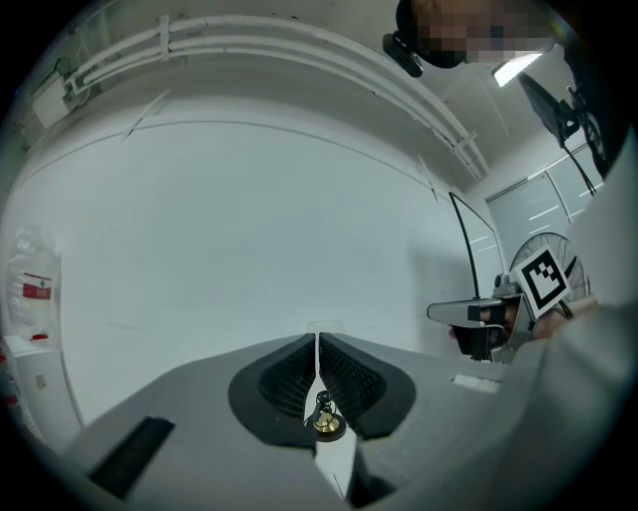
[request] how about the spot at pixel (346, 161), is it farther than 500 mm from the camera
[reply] yep
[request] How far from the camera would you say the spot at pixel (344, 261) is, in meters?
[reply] about 0.658 m
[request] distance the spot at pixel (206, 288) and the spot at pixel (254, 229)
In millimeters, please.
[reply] about 285 mm
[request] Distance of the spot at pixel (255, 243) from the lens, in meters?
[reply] about 0.552 m
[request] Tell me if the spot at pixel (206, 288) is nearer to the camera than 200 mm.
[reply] nope
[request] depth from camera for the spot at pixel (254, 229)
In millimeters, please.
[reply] about 567 mm
